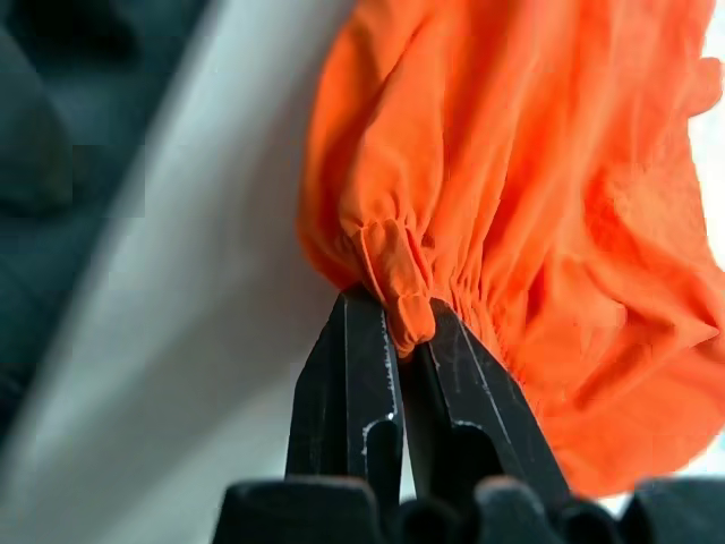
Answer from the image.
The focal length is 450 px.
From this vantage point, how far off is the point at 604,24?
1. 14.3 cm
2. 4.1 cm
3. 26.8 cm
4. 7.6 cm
1.
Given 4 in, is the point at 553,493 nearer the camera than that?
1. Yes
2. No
1.
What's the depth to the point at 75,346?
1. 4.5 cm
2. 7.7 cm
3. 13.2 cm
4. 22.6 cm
3.
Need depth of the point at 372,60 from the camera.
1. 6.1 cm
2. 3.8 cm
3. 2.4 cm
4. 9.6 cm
4.
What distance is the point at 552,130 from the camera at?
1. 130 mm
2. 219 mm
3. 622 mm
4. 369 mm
1.
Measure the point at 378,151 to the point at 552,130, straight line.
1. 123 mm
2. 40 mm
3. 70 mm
3.
